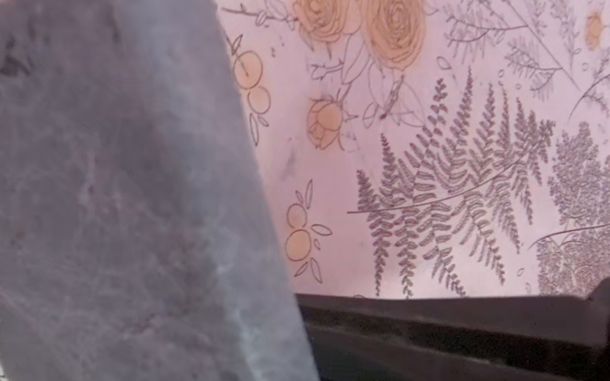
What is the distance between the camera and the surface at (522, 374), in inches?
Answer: about 4.7 inches
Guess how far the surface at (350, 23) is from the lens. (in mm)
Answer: about 209 millimetres
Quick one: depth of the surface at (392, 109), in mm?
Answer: about 226 millimetres
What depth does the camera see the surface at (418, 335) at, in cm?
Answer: about 13.1 centimetres
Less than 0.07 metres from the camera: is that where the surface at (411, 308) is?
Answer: no
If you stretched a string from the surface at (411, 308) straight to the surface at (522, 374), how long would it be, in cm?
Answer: about 2.5 centimetres
